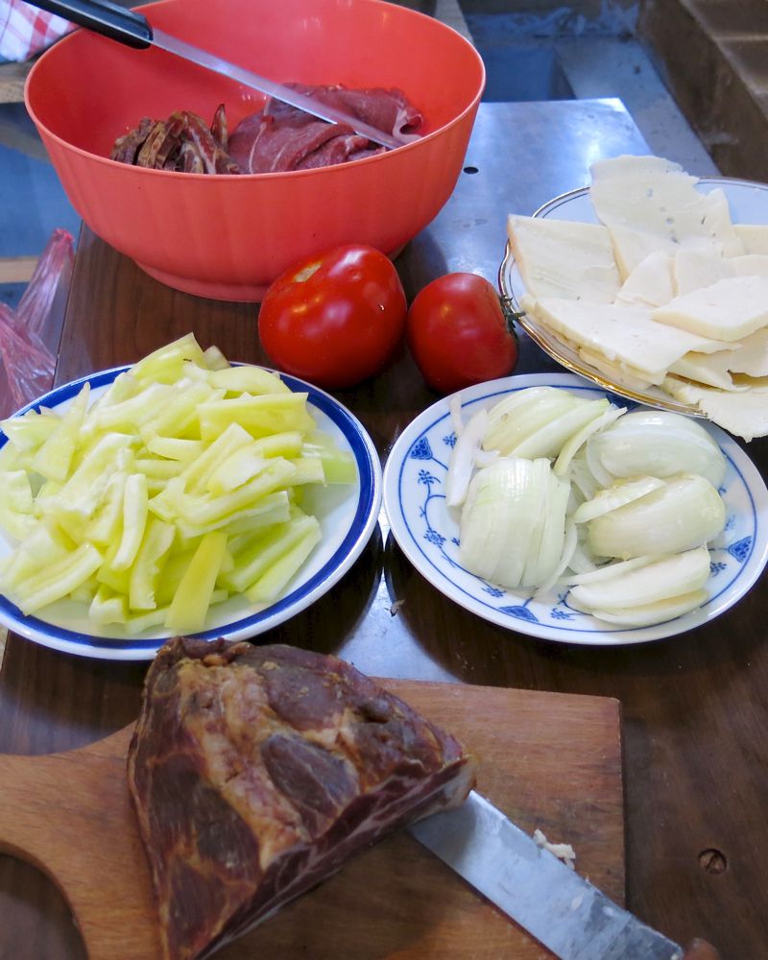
What is the depth value of the metal knife blade at x=271, y=87 (inches)?
Approximately 29.8 inches
Depth to the red tomato at x=335, y=317, please. [inches]
Approximately 25.8 inches
Of the two, the spot at x=221, y=743 and the spot at x=675, y=714, which one is farther back?
The spot at x=675, y=714
How far does the spot at x=657, y=224 sit from the metal knife blade at x=271, y=87 (inches)?
Approximately 10.5 inches
farther from camera: the white cheese slice at x=621, y=333 than the pale green pepper strip at x=237, y=496?
Yep
Straight-line distance, the spot at x=221, y=743 to the white cheese slice at x=621, y=333 (inches)?
Approximately 12.6 inches
Compute the depth of the sliced white onion at x=647, y=583 in camera coordinates. [inches]
Approximately 21.8 inches
